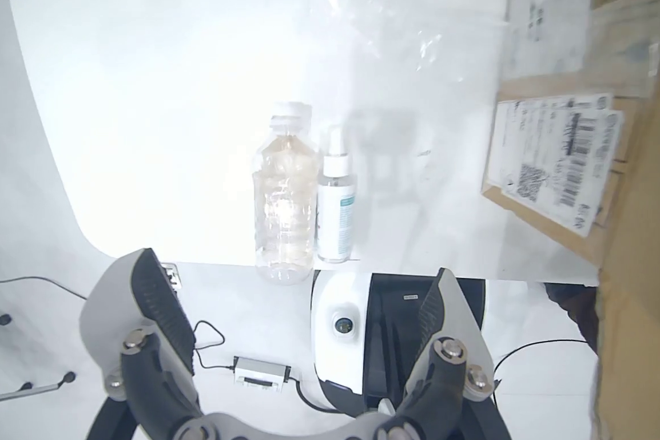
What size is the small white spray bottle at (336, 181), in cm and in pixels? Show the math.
Actual size ≈ 14.0 cm
Edge pixels: (332, 263), (340, 126)
Apparent size = √((340 - 332)² + (263 - 126)²) = 137 px
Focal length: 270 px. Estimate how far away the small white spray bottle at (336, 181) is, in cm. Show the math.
Depth = focal length × actual size / apparent size = 270 × 14.0 / 137 = 27.6 cm
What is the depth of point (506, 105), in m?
0.23
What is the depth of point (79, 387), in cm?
160.9
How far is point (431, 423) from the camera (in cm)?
6.7
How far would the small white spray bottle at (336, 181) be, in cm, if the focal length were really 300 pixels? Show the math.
Depth = focal length × actual size / apparent size = 300 × 14.0 / 137 = 30.7 cm
